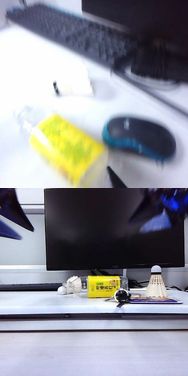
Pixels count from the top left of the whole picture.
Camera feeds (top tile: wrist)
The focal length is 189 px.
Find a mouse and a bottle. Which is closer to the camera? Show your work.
Mouse: pixel (139, 138), depth ≈ 24.4 cm
Bottle: pixel (68, 152), depth ≈ 21.4 cm
Comparison: 21.4 < 24.4
Closer: bottle
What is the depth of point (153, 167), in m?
0.250
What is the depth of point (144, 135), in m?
0.246
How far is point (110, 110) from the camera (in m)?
0.326
